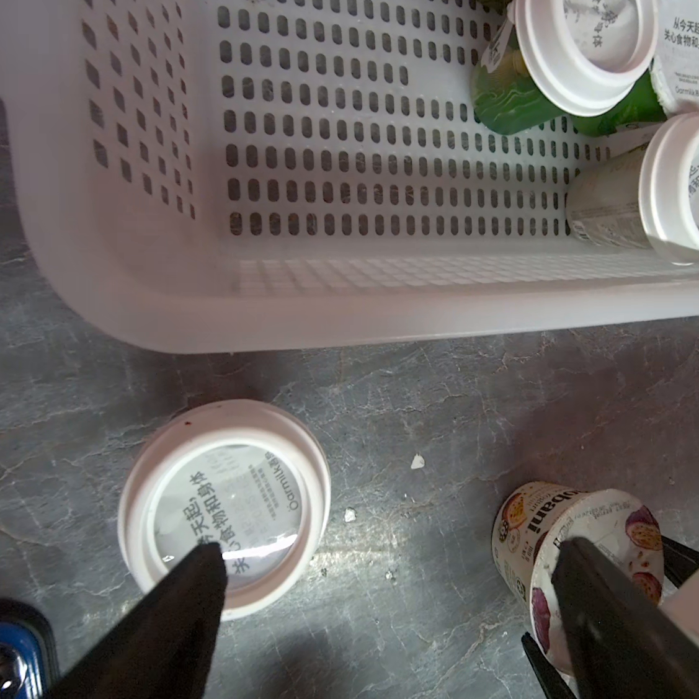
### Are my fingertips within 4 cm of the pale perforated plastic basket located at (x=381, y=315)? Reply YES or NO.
NO

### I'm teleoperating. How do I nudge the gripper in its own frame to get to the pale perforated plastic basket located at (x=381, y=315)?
0.3 cm left, then 3.0 cm up, then 5.8 cm forward

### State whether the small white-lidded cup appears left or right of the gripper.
left

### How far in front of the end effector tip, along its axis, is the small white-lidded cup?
~4.6 cm

